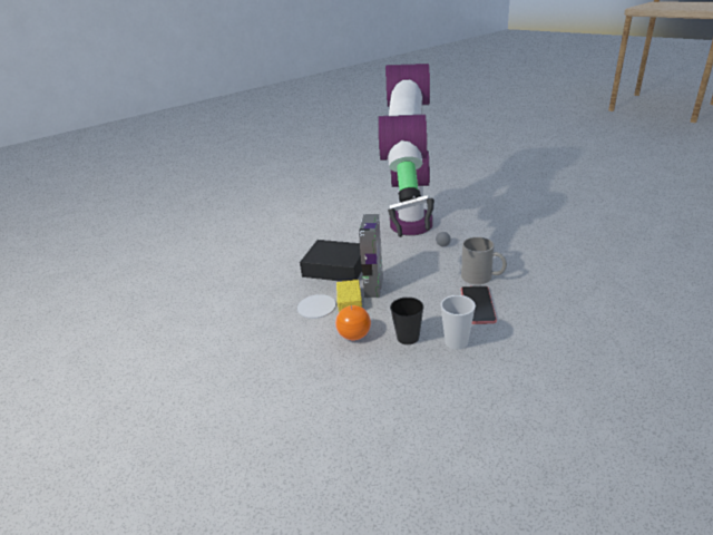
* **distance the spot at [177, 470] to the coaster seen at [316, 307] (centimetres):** 46.1
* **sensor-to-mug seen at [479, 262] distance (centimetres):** 116.3
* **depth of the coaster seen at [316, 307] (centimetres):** 117.1
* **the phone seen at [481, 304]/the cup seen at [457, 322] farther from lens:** phone
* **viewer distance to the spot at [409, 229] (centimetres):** 142.4
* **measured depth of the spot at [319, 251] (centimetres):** 130.8
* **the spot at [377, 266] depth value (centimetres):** 114.0
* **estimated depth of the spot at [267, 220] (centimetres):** 160.2
